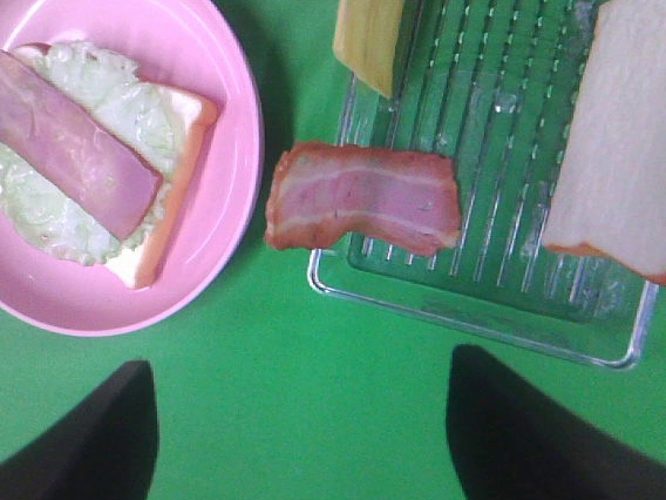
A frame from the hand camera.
[request] Is the lettuce seen at <46, 211> beyond where the jaws end up after a 10 in advance along their pointing direction? Return a boolean.
[reply] False
[request] how much do we shift the wrist sideways to center the fingers on the lettuce seen at <46, 211>
Answer in inches.
[reply] 5.1 in to the left.
